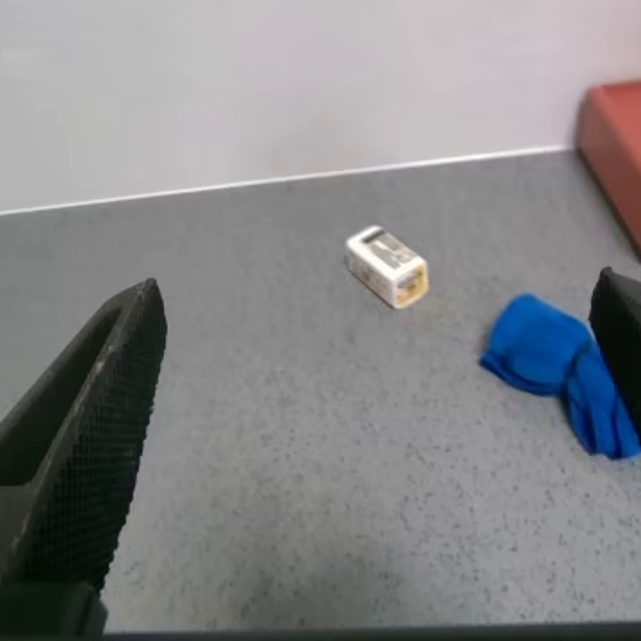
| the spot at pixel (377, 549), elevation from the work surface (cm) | 0.0 |
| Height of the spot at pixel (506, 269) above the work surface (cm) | 0.0 |
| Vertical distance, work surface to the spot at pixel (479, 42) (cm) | 14.0 |
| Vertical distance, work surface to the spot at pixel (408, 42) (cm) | 15.0 |
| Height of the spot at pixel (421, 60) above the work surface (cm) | 13.0 |
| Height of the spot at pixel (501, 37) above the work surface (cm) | 14.2 |
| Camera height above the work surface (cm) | 40.7 |
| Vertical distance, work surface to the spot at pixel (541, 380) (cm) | 2.5 |
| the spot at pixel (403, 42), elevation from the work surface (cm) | 15.1 |
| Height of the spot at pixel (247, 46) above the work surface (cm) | 16.8 |
